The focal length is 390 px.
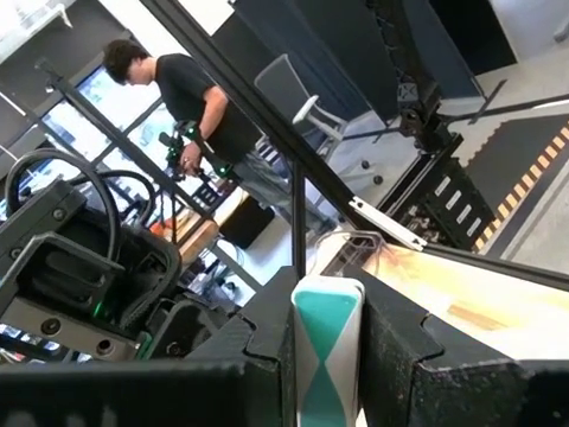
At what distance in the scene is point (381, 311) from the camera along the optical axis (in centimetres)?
7.5

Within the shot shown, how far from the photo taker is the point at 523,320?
435mm

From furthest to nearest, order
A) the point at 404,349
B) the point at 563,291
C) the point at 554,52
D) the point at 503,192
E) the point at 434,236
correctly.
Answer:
1. the point at 554,52
2. the point at 503,192
3. the point at 434,236
4. the point at 563,291
5. the point at 404,349

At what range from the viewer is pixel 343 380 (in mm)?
82

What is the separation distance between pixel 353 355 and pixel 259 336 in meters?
0.027

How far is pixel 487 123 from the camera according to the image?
2389 mm

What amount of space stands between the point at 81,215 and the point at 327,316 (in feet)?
0.562

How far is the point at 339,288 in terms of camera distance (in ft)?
0.269

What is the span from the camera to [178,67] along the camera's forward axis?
1983 mm

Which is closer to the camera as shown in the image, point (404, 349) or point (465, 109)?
point (404, 349)

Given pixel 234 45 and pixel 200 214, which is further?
pixel 234 45

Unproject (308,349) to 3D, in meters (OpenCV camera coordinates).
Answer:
(0.005, 0.029, 0.082)

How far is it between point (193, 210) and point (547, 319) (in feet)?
6.618

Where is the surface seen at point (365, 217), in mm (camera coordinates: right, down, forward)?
(149, 8, 704)

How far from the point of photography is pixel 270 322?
0.071 m

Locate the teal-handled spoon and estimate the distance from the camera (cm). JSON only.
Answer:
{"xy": [327, 344], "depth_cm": 8.1}

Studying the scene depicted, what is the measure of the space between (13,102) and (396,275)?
4530 millimetres

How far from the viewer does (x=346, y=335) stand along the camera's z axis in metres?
0.081
